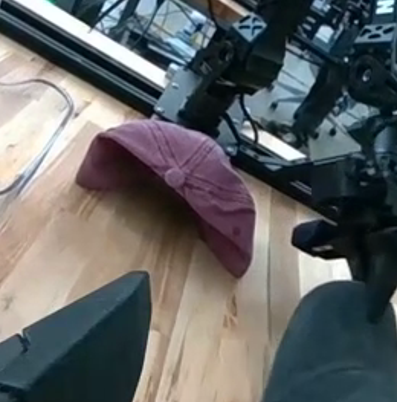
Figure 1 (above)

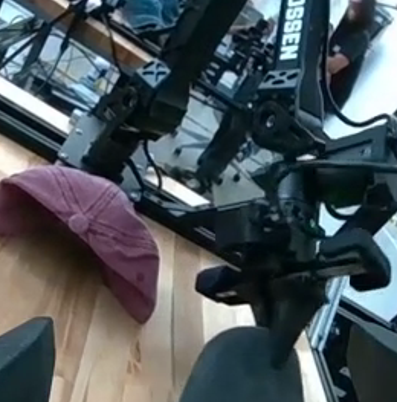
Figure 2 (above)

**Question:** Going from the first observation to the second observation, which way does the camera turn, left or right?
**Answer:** Right

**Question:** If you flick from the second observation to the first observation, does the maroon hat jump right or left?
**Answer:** Right

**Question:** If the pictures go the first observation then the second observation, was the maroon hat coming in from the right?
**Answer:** Yes

